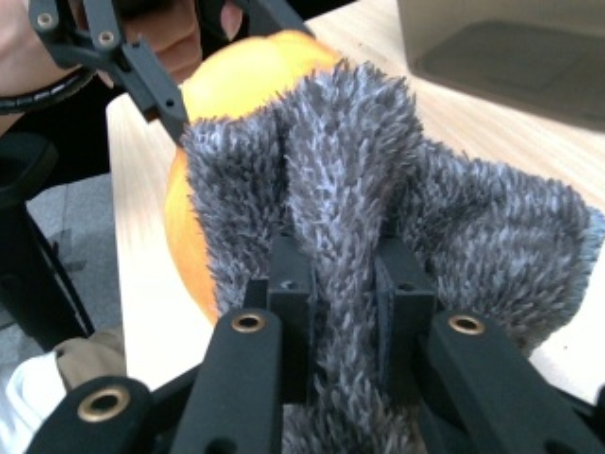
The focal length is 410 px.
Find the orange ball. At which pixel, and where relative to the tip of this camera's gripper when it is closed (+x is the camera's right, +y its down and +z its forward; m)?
[252, 72], offset (-0.023, -0.058, 0.024)

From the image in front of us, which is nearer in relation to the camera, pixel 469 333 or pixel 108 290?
pixel 469 333

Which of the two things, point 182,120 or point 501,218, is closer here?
point 501,218

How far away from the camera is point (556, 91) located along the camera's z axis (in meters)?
0.283

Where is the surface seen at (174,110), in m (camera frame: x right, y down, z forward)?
(-0.043, -0.039, 0.136)

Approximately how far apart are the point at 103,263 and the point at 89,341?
1.058m

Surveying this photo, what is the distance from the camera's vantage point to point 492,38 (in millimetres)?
293

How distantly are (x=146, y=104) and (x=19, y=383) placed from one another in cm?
30.8

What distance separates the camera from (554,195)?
86 millimetres

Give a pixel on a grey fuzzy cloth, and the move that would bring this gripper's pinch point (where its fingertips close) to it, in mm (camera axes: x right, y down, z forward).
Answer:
(346, 178), offset (3, -16, -31)

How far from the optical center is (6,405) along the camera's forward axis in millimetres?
302

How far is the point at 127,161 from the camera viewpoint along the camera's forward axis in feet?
1.280

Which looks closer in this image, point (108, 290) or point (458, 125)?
point (458, 125)

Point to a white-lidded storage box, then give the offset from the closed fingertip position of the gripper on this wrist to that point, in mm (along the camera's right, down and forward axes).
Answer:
(554, 48), offset (155, -121, 152)

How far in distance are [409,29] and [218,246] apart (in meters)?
0.322

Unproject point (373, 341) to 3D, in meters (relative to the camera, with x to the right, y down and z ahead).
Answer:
(0.014, 0.022, 0.079)

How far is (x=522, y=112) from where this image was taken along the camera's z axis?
0.313 meters

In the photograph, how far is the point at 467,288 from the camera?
8.8cm

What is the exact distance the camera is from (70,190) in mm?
1656
